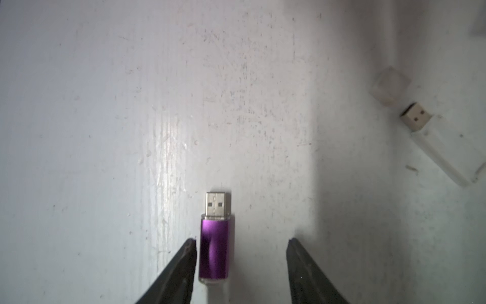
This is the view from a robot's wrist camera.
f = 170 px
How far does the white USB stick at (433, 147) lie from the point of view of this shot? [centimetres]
10.4

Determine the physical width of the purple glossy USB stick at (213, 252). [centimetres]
1.7

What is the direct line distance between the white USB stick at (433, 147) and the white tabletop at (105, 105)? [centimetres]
21.1

